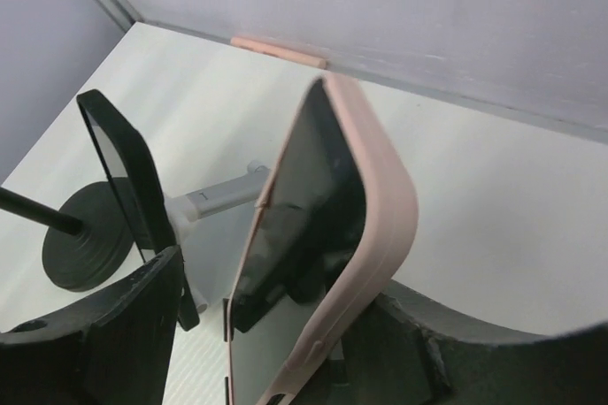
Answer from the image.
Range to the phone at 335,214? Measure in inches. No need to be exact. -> 4
